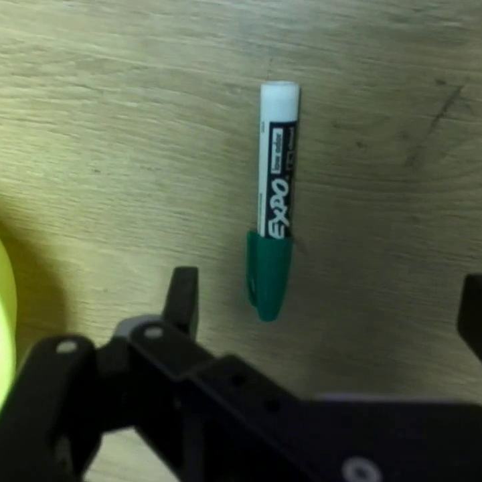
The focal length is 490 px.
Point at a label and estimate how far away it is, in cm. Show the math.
Location: (281, 129)
Endpoints: (276, 238), (282, 123)
Apparent span = sqrt((282 - 276)^2 + (238 - 123)^2) = 115 px
Real span ≈ 6.0 cm
Depth = focal length * real span / apparent span = 490 * 6.0 / 115 = 25.6 cm
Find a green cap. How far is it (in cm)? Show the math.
Location: (269, 252)
Endpoints: (246, 276), (287, 277)
Apparent span = sqrt((287 - 246)^2 + (277 - 276)^2) = 41 px
Real span ≈ 2.3 cm
Depth = focal length * real span / apparent span = 490 * 2.3 / 41 = 27.5 cm
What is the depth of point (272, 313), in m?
0.282
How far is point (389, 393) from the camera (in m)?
0.300
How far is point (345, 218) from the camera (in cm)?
26.2
